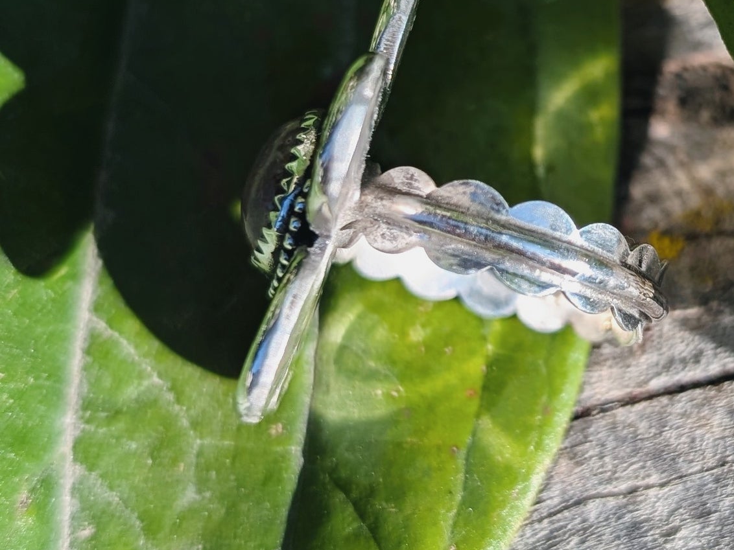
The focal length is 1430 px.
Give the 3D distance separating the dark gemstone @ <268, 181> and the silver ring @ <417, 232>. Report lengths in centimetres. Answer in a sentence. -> I'd say 1.0 cm.
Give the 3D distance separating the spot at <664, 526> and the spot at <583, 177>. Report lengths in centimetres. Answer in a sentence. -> I'd say 2.5 cm.
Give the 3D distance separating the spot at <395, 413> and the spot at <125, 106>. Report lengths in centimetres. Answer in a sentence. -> I'd say 2.9 cm.
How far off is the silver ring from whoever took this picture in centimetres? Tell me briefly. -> 9.0 cm, roughly.
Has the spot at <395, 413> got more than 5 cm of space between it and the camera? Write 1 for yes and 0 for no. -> 1
